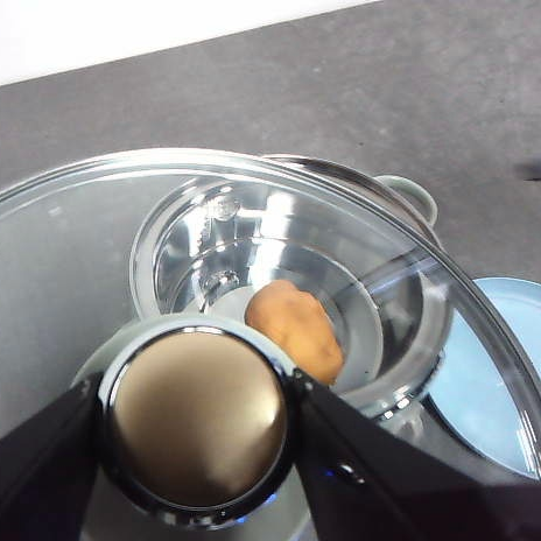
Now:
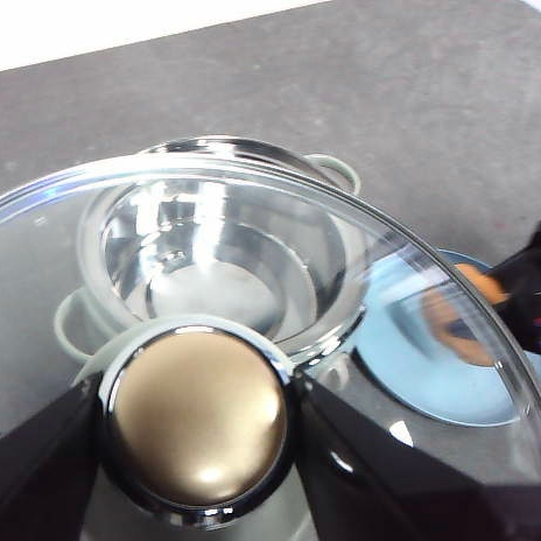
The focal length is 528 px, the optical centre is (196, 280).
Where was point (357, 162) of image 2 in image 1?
[426, 177]
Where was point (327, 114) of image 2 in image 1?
[392, 123]
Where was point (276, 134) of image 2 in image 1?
[337, 144]
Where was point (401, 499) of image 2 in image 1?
on the gripper
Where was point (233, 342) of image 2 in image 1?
moved
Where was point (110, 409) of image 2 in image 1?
moved
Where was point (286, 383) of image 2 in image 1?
on the gripper
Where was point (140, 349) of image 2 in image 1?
moved
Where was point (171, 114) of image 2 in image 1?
[226, 122]
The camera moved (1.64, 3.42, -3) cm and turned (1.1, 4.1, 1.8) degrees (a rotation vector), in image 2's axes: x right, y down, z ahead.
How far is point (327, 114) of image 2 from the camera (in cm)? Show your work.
Same point in image 1: (392, 123)
Lens distortion: small
With the camera's turn undone = (392, 123) rotated by (-1.1, -4.1, -1.8) degrees = (344, 132)
Shift in y = 132 - 114 = 18 px
Pixels from centre = 132 - 280 = -148 px
Depth = (focal length * move down - pixels from centre * move ahead) / shift = (528 * 3.42 - (-148) * (-3)) / 18 = (1805.76 - 444) / 18 = 1361.76 / 18 = 75.7 cm
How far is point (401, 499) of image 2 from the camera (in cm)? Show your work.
Same point in image 1: it moves with the camera, so can't triangulate
Estimated depth ~ 7.8 cm
